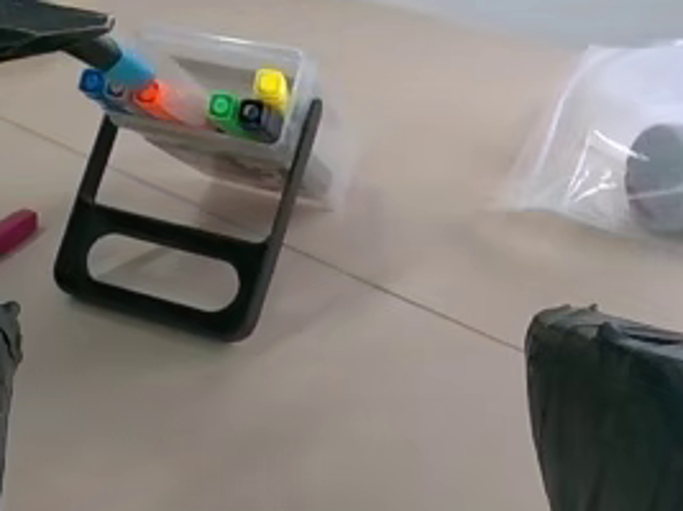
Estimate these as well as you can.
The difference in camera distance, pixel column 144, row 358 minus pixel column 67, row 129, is -15 cm.
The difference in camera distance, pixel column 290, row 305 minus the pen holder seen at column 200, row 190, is -7 cm.
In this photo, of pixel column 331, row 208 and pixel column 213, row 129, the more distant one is pixel column 331, row 208.
